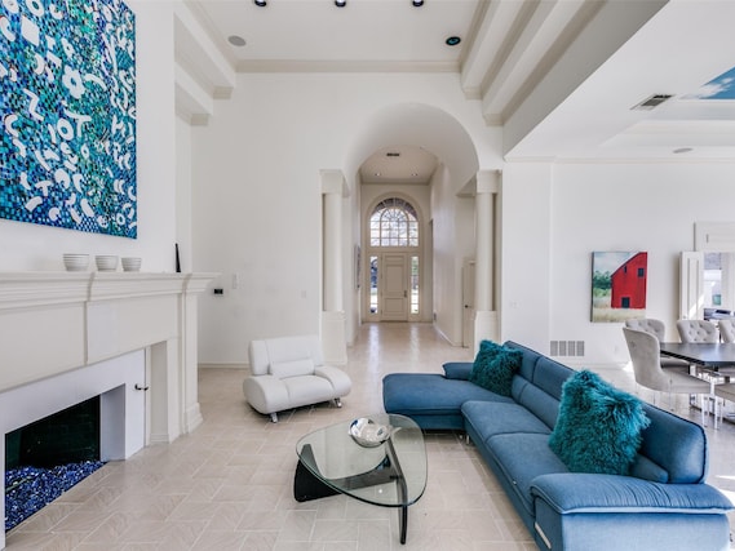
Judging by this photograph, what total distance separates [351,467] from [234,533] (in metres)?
0.77

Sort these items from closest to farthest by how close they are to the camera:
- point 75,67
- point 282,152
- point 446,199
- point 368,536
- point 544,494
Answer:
point 544,494, point 368,536, point 75,67, point 282,152, point 446,199

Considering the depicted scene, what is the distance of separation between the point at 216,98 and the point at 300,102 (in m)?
1.30

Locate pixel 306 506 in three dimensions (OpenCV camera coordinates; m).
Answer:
(-0.39, 1.52, 2.37)

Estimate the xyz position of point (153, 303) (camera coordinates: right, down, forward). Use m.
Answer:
(-1.81, 0.24, 3.11)

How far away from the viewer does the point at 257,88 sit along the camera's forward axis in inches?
223

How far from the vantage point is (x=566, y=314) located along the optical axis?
588 centimetres

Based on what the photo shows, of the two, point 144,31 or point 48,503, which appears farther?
point 144,31

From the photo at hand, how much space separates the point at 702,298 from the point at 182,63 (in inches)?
335

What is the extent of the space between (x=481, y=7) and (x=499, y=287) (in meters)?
3.76

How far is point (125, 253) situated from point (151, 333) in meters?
0.70

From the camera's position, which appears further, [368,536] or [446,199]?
[446,199]

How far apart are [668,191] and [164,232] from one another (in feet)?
24.3

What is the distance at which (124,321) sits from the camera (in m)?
2.77

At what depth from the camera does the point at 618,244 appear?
19.3 ft

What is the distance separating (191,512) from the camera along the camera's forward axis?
2.34 meters

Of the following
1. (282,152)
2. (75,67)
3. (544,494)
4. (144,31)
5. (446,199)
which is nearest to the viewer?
(544,494)

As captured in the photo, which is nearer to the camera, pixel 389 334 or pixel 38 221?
pixel 38 221

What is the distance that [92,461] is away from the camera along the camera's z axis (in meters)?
2.98

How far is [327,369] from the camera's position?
166 inches

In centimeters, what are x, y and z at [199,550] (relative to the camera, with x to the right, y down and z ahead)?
(-92, 152, 201)

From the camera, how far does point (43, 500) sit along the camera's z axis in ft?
8.10

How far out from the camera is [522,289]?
5603 mm
